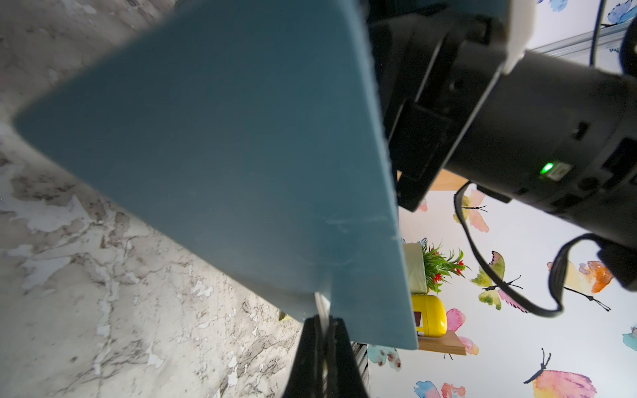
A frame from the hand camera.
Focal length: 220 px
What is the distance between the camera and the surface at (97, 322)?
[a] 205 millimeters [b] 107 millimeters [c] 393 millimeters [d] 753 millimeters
b
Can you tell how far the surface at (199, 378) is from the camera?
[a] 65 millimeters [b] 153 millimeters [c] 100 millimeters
b
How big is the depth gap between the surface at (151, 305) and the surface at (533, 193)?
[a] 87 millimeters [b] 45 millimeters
b
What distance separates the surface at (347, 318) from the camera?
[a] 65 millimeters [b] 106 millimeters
b
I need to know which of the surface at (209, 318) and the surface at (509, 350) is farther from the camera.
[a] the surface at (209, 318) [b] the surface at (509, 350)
b
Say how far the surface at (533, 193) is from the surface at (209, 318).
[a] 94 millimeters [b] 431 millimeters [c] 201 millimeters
c
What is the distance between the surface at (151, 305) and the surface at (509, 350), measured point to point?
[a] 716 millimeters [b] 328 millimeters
a
